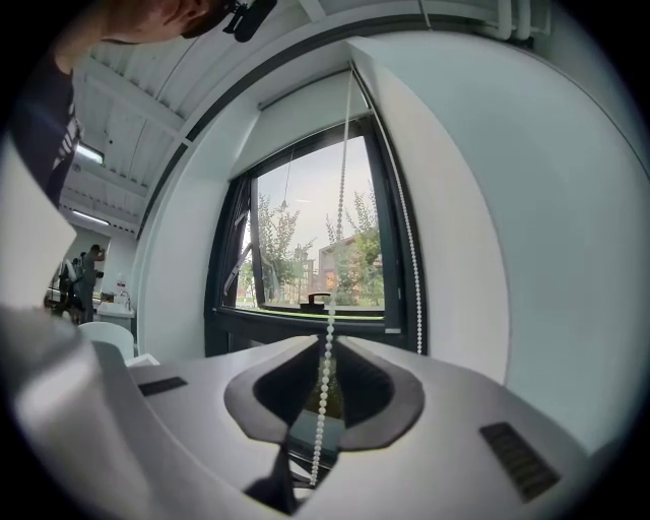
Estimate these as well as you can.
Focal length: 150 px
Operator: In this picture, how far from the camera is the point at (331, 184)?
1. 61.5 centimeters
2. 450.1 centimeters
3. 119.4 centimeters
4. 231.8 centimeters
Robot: 1
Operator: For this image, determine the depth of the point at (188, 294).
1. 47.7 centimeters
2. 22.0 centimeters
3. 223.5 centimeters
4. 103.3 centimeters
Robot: 1
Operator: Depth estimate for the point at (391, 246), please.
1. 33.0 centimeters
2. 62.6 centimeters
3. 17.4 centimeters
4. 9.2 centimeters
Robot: 1
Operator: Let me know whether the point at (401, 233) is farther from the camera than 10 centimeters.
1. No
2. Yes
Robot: 2
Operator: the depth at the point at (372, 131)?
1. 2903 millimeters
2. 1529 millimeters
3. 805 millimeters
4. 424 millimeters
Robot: 4
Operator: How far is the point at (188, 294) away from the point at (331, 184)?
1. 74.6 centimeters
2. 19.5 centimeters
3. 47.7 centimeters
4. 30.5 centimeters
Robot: 1
